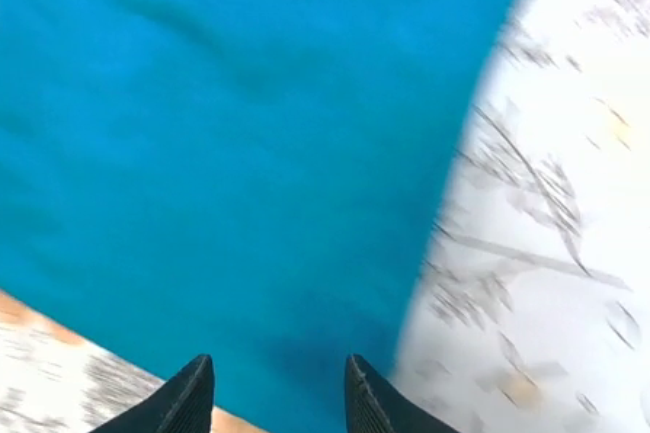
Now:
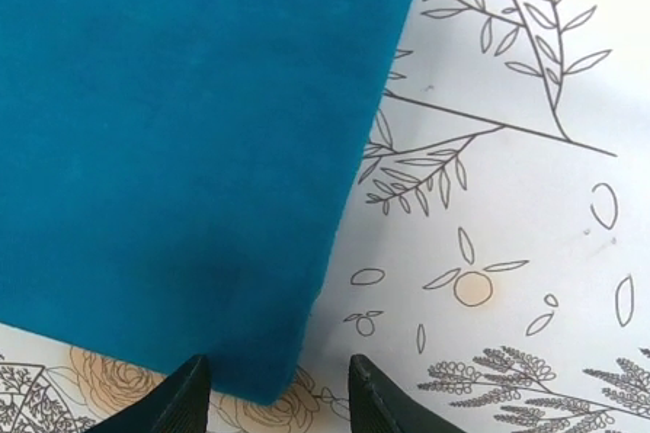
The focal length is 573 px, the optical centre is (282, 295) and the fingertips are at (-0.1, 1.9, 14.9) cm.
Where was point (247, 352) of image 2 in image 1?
[337, 423]
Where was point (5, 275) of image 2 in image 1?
[181, 350]
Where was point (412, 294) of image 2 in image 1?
[469, 389]
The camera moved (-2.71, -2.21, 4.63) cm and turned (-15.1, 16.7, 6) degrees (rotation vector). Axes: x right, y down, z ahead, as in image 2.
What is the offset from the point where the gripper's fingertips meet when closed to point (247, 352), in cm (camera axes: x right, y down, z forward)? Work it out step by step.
In image 1: (337, 423)
Lens distortion: small
With the camera's turn undone = (337, 423) rotated by (15.1, -16.7, -6) degrees = (173, 272)
Disparity in y = 272 - 352 = -80 px
Pixels from centre = 272 - 295 = -23 px
Depth = (focal length × move down - pixels from centre × move ahead) / disparity = (573 × (-2.21) - (-23) × 4.63) / (-80) = (-1266.33 - (-106.49)) / (-80) = -1159.84 / (-80) = 14.5 cm
Right of the camera = (x - centre x) × depth / focal length = (247 - 282) × 14.5 / 573 = -0.9 cm
Down from the camera = (y - centre y) × depth / focal length = (352 - 295) × 14.5 / 573 = 1.4 cm
Offset = (right, down, depth) - fingertips = (-0.9, 1.4, 14.5) - (-0.1, 1.9, 14.9) = (-0.8, -0.5, -0.4) cm
If I closed now, would that point be between the fingertips? yes
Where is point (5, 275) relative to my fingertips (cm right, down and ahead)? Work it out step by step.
In image 1: (181, 350)
Lens distortion: small
With the camera's turn undone = (181, 350) rotated by (15.1, -16.7, -6) degrees = (-9, 216)
Disparity in y = 216 - 275 = -59 px
Pixels from centre = 216 - 295 = -79 px
Depth = (focal length × move down - pixels from centre × move ahead) / disparity = (573 × (-2.21) - (-79) × 4.63) / (-59) = (-1266.33 - (-365.77)) / (-59) = -900.56 / (-59) = 15.3 cm
Right of the camera = (x - centre x) × depth / focal length = (5 - 282) × 15.3 / 573 = -7.4 cm
Down from the camera = (y - centre y) × depth / focal length = (275 - 295) × 15.3 / 573 = -0.5 cm
Offset = (right, down, depth) - fingertips = (-7.4, -0.5, 15.3) - (-0.1, 1.9, 14.9) = (-7.3, -2.4, 0.4) cm
If I closed now, would that point be between the fingertips? no
